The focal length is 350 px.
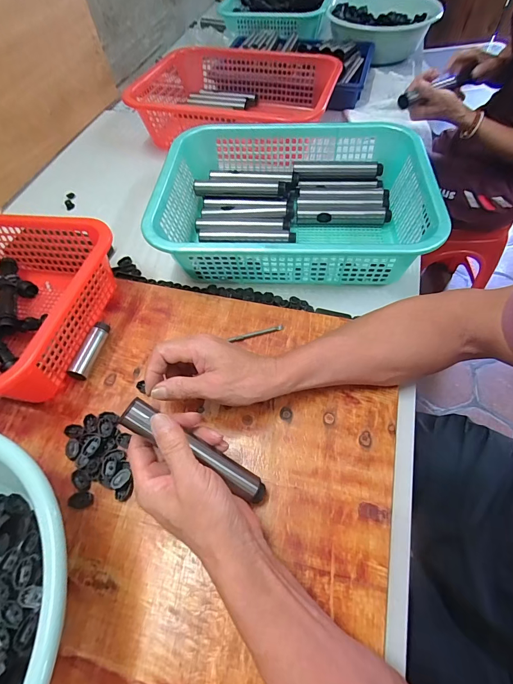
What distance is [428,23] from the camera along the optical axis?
0.83 metres

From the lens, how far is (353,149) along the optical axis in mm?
577

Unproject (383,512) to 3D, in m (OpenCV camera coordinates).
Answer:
(0.123, 0.163, 0.334)

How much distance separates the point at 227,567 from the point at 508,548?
1.140 feet

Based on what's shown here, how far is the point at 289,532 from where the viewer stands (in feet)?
1.09

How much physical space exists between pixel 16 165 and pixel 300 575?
0.81 metres

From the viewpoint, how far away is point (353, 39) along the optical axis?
0.85m

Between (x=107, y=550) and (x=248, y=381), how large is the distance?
0.668ft

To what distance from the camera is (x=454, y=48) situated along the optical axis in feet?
3.73

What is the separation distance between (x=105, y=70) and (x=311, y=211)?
663 millimetres

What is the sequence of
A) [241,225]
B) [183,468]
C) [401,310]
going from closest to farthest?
[183,468] → [401,310] → [241,225]

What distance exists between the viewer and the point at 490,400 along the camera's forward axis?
1054 mm

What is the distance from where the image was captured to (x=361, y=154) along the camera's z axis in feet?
1.90

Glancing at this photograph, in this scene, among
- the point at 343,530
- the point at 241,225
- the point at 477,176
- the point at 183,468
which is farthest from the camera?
the point at 477,176

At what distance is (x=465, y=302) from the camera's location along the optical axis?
363mm

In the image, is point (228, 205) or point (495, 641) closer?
point (495, 641)

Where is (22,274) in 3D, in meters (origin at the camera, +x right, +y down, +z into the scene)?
(-0.351, -0.102, 0.532)

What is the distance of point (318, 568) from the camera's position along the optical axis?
1.033 feet

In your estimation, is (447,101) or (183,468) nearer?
(183,468)

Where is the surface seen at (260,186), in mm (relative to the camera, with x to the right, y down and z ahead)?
(8, -259, 572)

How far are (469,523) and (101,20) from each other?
47.08 inches

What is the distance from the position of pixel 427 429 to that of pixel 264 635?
0.38 m

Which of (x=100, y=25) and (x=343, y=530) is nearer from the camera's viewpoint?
(x=343, y=530)
